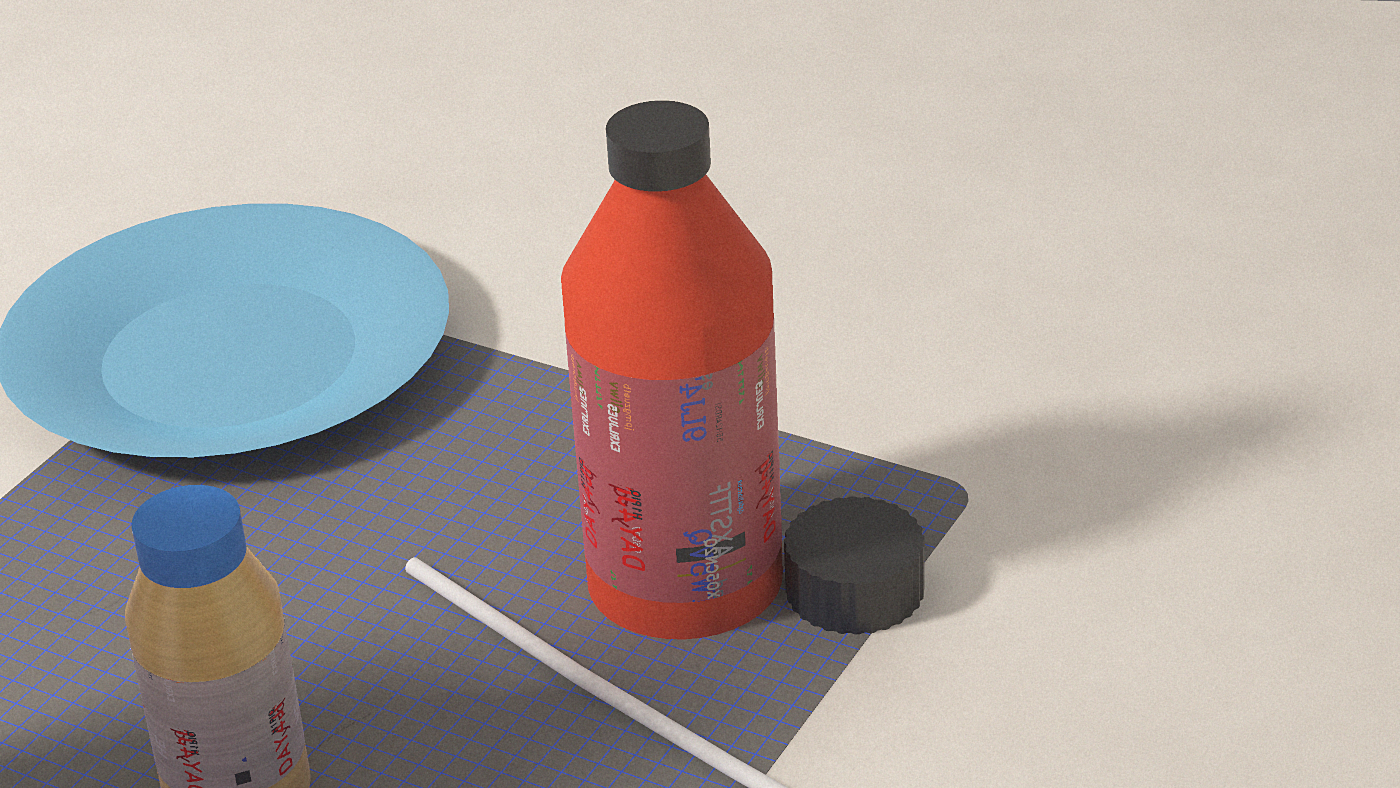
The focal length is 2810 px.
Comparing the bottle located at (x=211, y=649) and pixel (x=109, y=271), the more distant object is pixel (x=109, y=271).
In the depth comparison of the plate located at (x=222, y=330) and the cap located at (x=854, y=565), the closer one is the cap.
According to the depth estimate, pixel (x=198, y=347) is 102.3 cm from the camera.
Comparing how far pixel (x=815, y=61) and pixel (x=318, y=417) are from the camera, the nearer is pixel (x=318, y=417).
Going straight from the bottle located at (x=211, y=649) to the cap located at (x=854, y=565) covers 20.9 cm.
